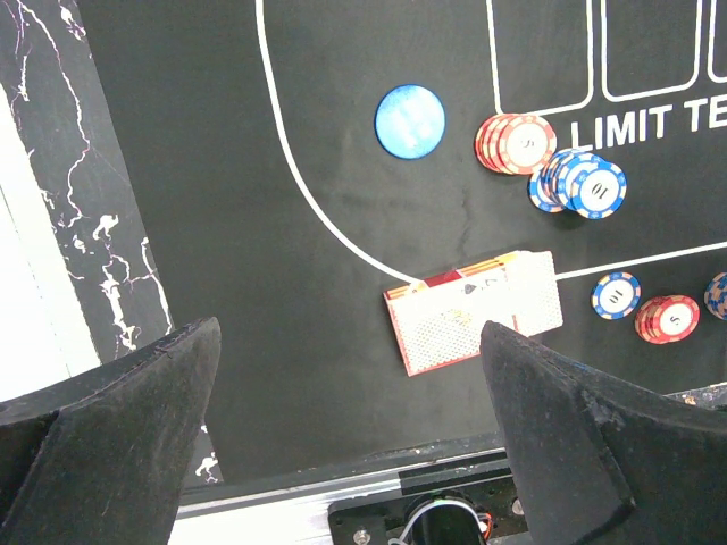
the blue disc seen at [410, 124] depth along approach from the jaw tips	19.5 cm.
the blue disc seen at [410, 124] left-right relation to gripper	Right.
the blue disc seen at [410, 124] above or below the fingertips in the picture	Above.
